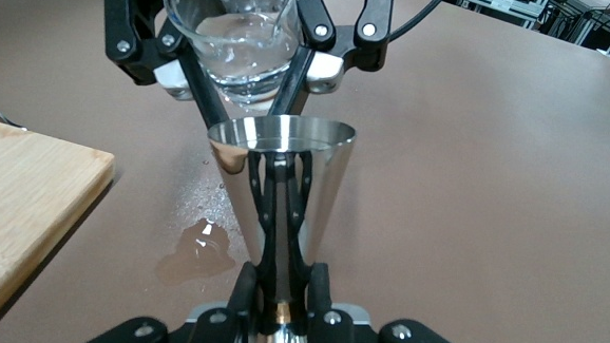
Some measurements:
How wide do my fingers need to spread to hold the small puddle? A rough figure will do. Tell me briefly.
Just about 42 millimeters.
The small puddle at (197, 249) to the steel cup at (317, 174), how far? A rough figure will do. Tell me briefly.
Somewhere around 155 millimeters.
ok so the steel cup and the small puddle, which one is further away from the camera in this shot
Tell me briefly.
It would be the small puddle.
